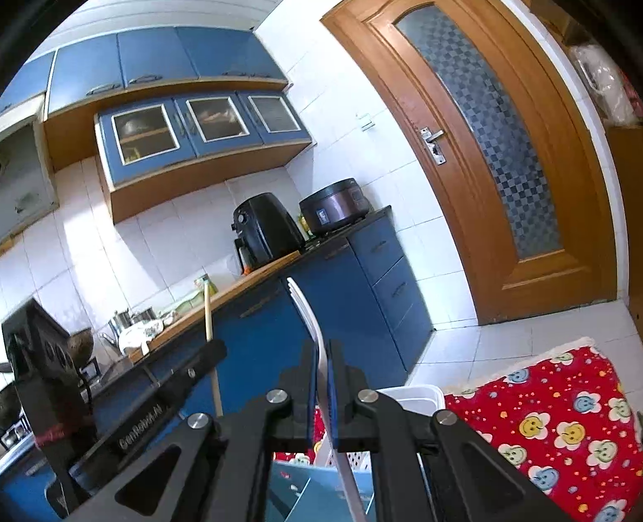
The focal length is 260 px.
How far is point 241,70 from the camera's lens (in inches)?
41.36

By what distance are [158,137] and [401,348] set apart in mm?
1431

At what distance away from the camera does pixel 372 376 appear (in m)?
0.956

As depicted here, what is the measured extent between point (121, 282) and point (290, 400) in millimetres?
1124

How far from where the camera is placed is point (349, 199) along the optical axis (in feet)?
3.794

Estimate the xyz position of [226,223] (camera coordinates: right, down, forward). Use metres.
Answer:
(-0.485, -0.199, 1.247)

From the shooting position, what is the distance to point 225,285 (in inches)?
45.27

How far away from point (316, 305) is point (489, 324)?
1.001 m

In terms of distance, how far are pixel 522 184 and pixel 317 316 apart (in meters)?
1.033

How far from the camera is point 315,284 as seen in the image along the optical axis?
865 mm

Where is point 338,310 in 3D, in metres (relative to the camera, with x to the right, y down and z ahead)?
(0.060, 0.180, 0.909)

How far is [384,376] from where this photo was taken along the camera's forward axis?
39.61 inches

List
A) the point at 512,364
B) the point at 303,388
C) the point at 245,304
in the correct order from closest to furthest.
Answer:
the point at 303,388, the point at 245,304, the point at 512,364

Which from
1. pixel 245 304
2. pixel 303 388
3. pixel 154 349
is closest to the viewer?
pixel 303 388

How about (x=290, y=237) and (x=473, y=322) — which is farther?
(x=473, y=322)

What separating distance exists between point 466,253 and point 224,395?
1172mm

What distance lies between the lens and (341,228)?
46.18 inches

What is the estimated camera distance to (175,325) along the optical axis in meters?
0.521

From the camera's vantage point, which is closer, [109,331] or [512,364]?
[109,331]

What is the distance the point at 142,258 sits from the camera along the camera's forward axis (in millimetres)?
923

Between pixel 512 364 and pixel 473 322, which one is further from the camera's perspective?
pixel 473 322

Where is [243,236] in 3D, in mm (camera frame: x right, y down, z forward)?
(-321, -106, 1020)
